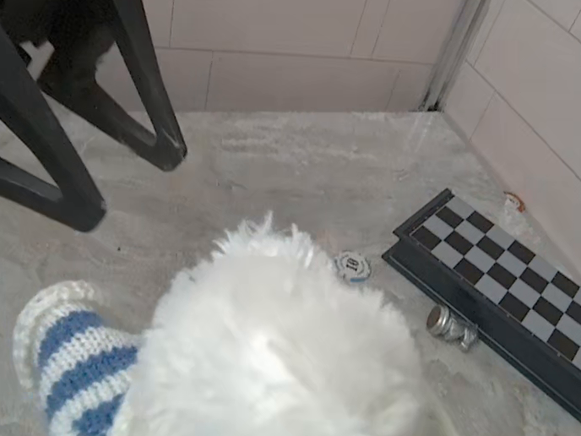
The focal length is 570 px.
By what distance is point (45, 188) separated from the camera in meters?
0.204

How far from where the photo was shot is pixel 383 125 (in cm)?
82.7

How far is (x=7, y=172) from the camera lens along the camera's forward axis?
0.205m

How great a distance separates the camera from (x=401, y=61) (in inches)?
34.91

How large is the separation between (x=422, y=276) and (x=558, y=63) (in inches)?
13.62

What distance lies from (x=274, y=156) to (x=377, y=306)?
60.9cm

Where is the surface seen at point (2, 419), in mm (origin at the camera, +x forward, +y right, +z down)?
(419, -208, 136)

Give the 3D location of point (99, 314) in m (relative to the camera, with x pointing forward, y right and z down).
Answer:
(0.165, -0.055, 0.026)

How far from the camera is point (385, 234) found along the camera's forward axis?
2.159 ft

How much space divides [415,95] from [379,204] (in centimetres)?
31.6

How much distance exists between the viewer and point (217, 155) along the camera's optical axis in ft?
2.240

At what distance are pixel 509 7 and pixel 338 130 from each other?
296 mm

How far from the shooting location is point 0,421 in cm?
41.9

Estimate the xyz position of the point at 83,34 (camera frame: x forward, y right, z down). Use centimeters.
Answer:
(23.7, -8.6, -7.1)

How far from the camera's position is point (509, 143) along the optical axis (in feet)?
2.665

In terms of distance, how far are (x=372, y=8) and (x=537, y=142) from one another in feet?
0.950

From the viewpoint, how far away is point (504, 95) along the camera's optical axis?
81.6 cm
